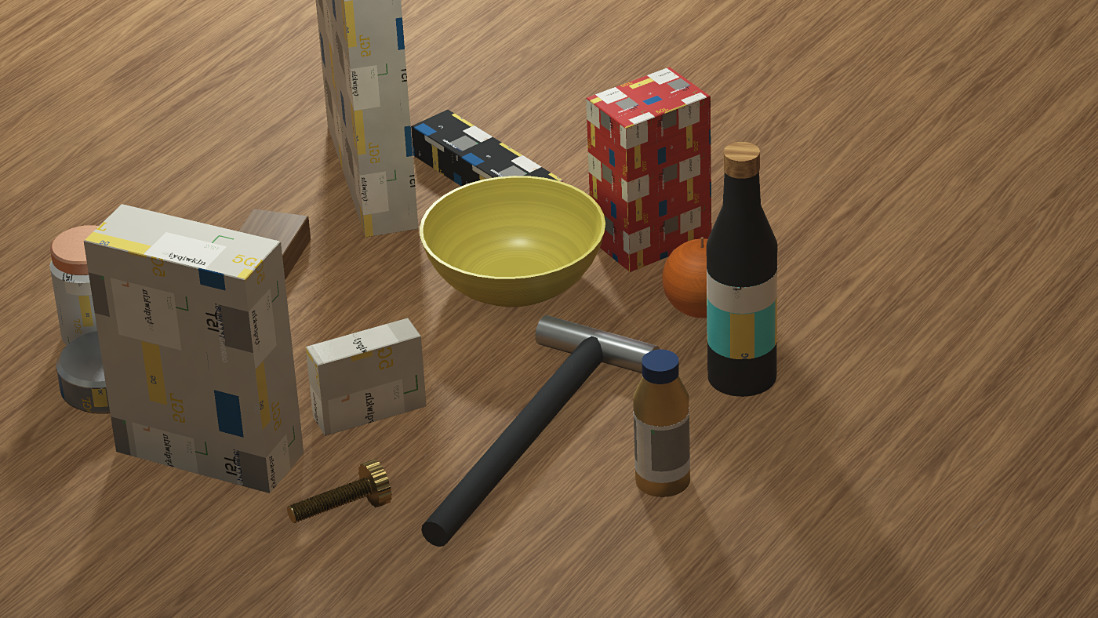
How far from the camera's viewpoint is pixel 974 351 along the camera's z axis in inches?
103.23

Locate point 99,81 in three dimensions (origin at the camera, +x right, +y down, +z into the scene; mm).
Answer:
(-460, -233, 3062)

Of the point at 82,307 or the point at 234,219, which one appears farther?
the point at 234,219

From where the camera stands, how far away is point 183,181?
9.513 feet

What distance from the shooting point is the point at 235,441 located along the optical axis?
2.480 m

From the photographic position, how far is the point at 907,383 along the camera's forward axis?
8.492ft

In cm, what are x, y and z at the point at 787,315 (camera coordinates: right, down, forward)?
(21.3, 0.6, 267.8)

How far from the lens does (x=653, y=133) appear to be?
8.775 ft

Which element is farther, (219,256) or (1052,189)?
(1052,189)

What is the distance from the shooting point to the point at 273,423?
2.473 m

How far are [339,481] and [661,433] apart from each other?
0.280 meters

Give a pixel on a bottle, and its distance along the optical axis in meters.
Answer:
[742,282], 2.513 meters

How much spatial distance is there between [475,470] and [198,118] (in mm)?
682

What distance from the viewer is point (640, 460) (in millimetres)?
2463

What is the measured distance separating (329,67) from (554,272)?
0.369m

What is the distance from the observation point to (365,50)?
269.4cm

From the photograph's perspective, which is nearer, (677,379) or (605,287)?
(677,379)

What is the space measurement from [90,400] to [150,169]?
0.399 m
